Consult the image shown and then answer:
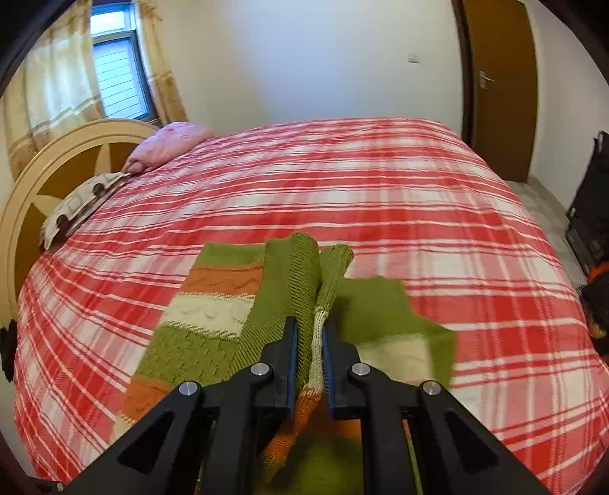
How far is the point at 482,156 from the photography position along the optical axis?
1487 mm

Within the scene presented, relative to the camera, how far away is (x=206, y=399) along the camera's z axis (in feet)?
0.204

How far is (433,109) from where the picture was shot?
1472 mm

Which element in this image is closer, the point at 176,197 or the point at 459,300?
the point at 459,300

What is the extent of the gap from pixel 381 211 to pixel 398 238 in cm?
6.7

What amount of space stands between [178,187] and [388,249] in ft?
2.128

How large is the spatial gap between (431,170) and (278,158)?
406 mm

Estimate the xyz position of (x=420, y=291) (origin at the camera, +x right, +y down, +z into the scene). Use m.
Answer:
(0.117, 0.029, 0.221)

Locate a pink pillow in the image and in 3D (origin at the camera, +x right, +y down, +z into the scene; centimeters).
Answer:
[168, 147], at (-80.3, -66.6, 105.6)

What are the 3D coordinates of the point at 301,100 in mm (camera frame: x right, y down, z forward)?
(-52, -1419, 1693)

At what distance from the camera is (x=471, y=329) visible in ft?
0.571

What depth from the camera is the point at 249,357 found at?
102 mm

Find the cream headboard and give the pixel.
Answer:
[42,179]

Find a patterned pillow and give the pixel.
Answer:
(76, 208)

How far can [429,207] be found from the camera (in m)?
0.323

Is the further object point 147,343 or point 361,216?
point 361,216

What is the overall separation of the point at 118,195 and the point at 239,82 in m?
1.554

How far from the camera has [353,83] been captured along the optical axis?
4.947ft

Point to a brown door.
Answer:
[495,84]

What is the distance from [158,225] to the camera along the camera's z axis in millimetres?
456
